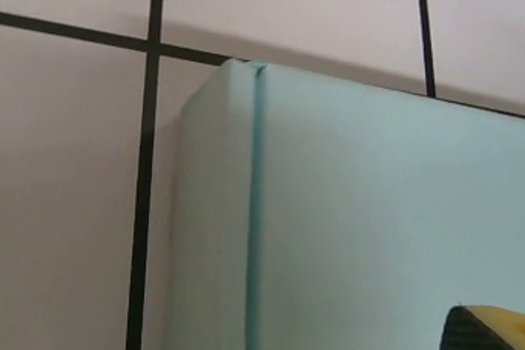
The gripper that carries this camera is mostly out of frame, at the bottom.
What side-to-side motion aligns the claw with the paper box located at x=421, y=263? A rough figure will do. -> 52 mm right
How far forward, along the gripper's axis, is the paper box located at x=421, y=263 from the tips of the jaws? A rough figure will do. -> 40 mm
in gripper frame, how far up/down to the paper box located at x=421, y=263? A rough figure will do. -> 20 mm down
